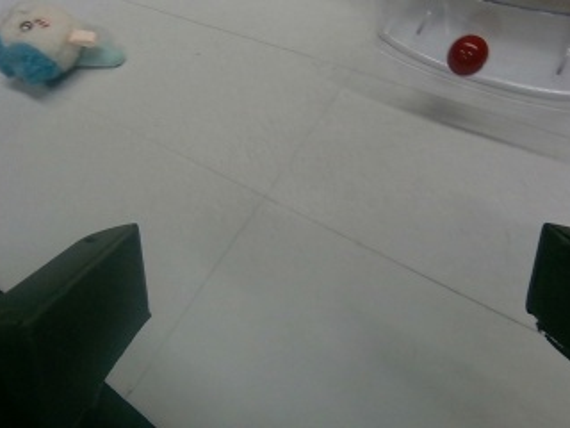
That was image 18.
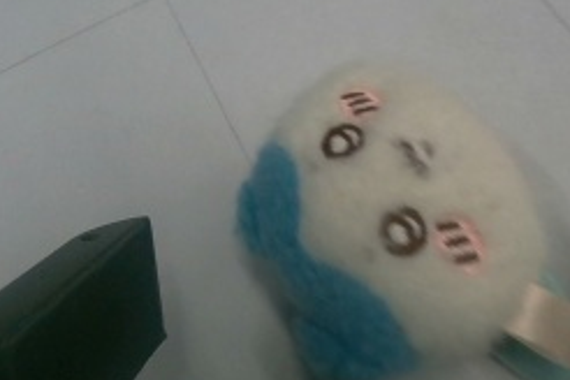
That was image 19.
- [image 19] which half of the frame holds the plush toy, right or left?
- right
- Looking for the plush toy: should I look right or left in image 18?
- left
